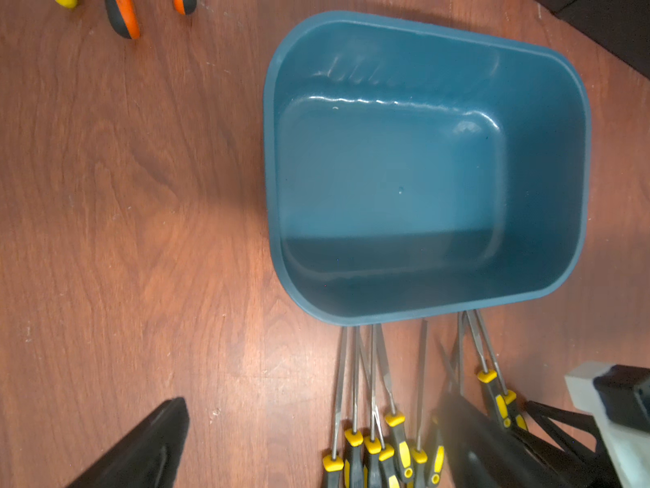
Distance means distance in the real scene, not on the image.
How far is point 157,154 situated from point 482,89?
0.854ft

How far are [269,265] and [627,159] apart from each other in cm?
43.2

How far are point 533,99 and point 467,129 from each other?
0.161 feet

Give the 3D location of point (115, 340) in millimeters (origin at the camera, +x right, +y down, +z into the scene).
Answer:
(-146, 63, 185)

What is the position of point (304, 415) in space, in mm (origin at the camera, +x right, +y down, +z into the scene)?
(-18, 138, 232)

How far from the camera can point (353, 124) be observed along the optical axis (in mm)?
225

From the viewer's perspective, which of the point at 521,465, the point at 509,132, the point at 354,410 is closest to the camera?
the point at 521,465

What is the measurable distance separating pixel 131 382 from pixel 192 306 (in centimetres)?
6.5

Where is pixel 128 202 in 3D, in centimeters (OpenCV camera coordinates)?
(-13.5, -2.7, 18.3)

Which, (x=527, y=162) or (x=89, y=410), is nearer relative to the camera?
(x=89, y=410)

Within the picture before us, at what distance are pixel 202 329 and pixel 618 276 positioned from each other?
0.475 metres

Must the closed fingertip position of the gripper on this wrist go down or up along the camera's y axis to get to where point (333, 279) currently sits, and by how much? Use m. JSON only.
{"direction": "up", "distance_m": 0.024}

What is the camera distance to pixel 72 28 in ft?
0.551

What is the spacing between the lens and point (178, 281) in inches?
7.69

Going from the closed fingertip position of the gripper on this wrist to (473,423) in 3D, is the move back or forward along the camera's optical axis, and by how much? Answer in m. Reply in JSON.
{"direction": "back", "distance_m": 0.017}

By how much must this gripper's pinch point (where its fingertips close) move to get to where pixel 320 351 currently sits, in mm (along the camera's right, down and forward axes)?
(-1, 34, 138)

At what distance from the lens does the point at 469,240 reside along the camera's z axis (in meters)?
0.267

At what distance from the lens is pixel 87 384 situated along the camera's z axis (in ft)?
0.594

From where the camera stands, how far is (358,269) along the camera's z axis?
23.5 centimetres

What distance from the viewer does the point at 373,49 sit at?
0.178 meters

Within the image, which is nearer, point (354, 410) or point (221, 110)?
point (221, 110)

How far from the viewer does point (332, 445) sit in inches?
9.30

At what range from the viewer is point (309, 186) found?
0.218 meters

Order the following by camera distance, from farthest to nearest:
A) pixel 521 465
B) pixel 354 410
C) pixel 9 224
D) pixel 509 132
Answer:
pixel 509 132 → pixel 354 410 → pixel 9 224 → pixel 521 465

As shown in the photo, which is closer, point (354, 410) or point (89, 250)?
point (89, 250)

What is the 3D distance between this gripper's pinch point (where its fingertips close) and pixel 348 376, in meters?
0.161

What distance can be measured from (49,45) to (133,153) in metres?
0.073
